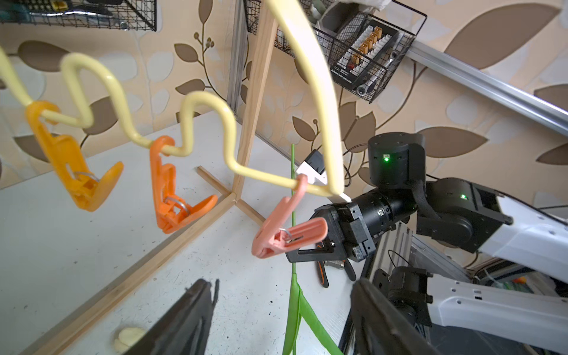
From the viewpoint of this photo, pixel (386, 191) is 29 cm away.
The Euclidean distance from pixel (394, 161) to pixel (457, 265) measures 61 cm.
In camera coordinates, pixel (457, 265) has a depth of 62 cm.
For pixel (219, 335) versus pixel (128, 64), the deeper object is pixel (128, 64).
